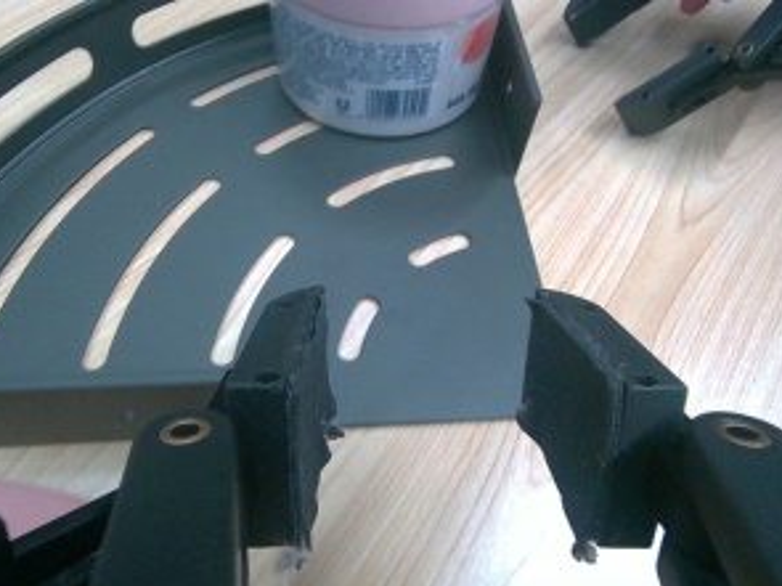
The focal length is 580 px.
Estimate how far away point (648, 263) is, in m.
0.217
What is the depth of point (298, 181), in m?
0.226
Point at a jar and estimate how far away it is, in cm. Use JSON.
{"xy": [385, 67], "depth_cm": 20.8}
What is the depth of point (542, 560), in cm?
16.2
